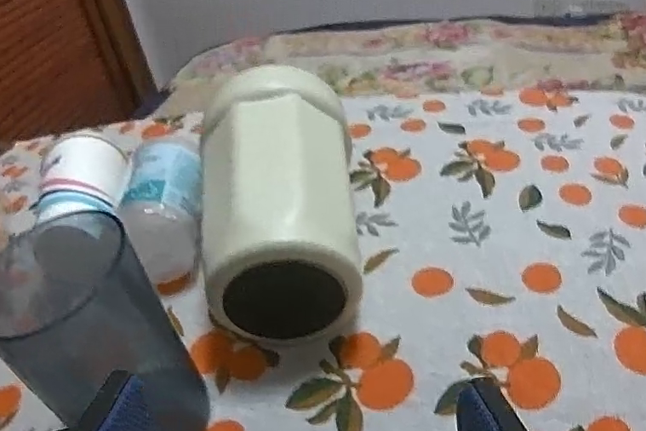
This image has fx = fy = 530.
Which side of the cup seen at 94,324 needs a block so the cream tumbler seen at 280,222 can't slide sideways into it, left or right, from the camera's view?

right

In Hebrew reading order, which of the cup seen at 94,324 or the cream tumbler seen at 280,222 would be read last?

the cup

